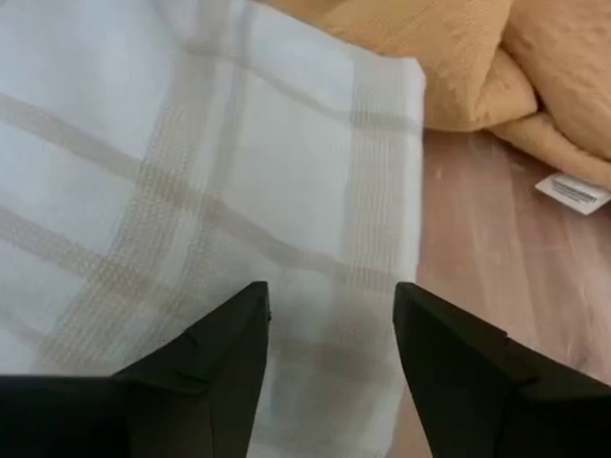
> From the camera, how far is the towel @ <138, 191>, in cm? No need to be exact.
13 cm, roughly.
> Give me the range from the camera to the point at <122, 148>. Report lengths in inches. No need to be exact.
It's about 5 in away.
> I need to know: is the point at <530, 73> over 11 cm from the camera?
Yes
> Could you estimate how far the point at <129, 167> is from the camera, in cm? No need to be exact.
Roughly 13 cm.
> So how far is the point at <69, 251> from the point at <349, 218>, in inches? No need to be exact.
They're about 4 in apart.
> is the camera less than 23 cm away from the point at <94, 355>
Yes
